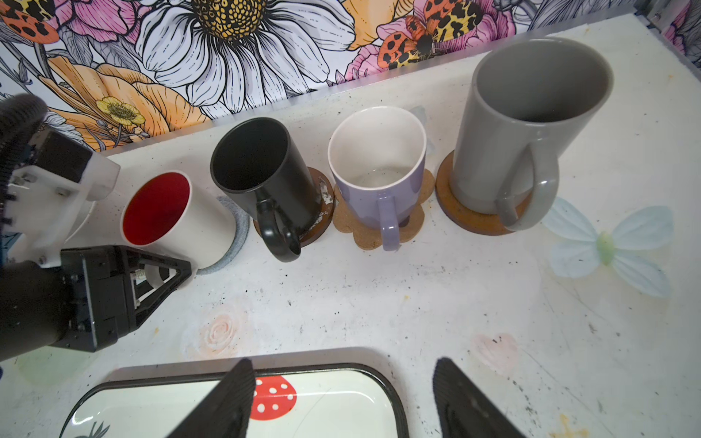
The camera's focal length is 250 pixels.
Input: Which way must you shift to be aligned with the lavender cup at [378, 140]: left or right?
Output: right
Input: Operator here: in the gripper camera, should I jog up or down to aim at the grey cup at [541, 87]?
Output: up
Input: Is the brown disc at [483, 224] found on the right side of the jaws from the camera's view?
Output: Yep
Input: Given the gripper's current pointing direction, how far ahead of the fingertips is the brown disc at [483, 224]? In inches, please. Just the number.
Output: 6.6
